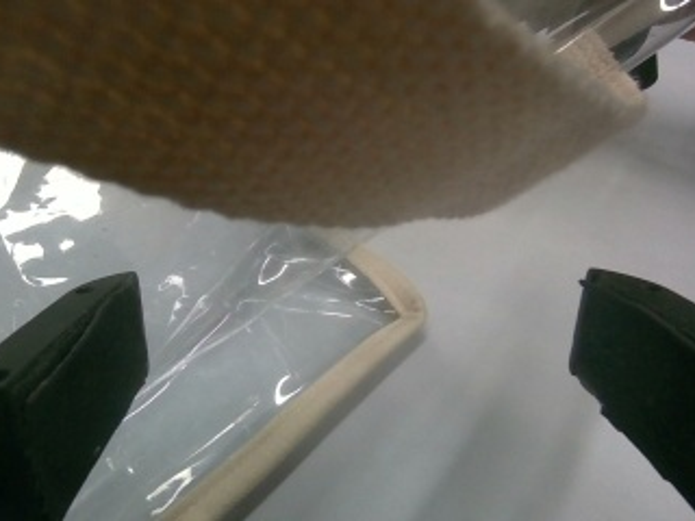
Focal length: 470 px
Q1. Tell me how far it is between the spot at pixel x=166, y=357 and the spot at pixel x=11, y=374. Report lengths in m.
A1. 0.100 meters

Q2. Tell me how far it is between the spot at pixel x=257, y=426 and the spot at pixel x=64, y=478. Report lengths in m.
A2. 0.083 meters

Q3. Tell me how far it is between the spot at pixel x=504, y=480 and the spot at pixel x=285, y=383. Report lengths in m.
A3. 0.073 meters

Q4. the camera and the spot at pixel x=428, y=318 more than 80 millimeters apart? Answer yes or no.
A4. yes

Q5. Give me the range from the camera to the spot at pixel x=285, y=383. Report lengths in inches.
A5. 5.9 inches

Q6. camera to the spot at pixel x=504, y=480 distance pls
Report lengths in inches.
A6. 5.8 inches

